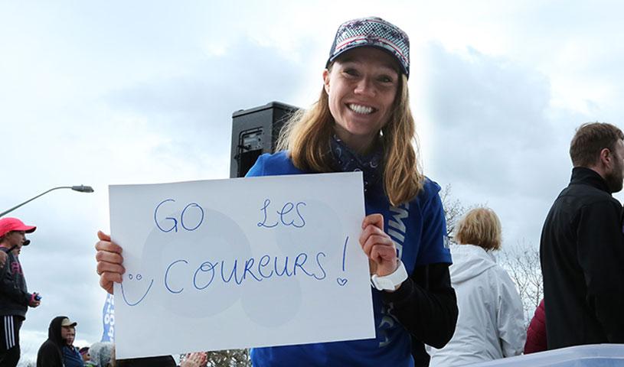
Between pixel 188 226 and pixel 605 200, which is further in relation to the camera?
pixel 605 200

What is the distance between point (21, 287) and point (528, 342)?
4.50m

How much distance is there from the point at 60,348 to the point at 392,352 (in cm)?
696

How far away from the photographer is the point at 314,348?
171cm

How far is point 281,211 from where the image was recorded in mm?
1735

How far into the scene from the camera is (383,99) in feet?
5.94

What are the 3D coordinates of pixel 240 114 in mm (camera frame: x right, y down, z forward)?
(-487, -474, 4762)

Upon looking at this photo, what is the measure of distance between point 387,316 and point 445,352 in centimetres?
209

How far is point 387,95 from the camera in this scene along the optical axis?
5.97 feet

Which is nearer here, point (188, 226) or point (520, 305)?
point (188, 226)

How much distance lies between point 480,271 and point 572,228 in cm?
76

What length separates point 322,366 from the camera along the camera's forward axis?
1686 millimetres

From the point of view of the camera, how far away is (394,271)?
1637 mm

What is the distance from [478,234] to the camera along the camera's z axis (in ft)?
13.0

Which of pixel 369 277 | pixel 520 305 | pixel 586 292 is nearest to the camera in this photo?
pixel 369 277

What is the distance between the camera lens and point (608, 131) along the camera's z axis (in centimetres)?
344

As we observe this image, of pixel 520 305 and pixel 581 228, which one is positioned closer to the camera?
pixel 581 228

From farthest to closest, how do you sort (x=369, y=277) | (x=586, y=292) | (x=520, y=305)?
(x=520, y=305)
(x=586, y=292)
(x=369, y=277)

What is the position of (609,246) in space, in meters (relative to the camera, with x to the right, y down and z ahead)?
(1.26, 0.27, 2.96)

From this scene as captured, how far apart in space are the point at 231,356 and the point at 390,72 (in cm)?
1785

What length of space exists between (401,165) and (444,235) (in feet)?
0.83

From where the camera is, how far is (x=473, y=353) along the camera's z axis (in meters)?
3.62

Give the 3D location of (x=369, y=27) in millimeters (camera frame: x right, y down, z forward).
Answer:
(148, -405, 1801)
